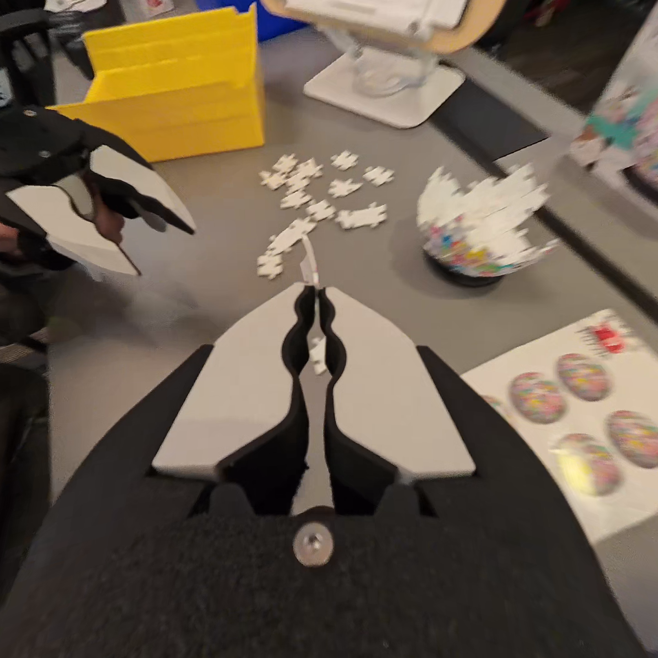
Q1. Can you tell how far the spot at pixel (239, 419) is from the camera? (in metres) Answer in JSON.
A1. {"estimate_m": 0.073}

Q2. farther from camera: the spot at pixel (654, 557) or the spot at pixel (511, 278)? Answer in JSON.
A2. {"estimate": "spot at pixel (511, 278)"}

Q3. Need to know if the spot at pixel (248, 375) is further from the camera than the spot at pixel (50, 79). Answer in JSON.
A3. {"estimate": false}

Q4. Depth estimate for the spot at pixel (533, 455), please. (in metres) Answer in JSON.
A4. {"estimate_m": 0.069}

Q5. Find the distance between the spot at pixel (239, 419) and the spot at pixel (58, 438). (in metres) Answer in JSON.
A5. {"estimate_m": 0.356}

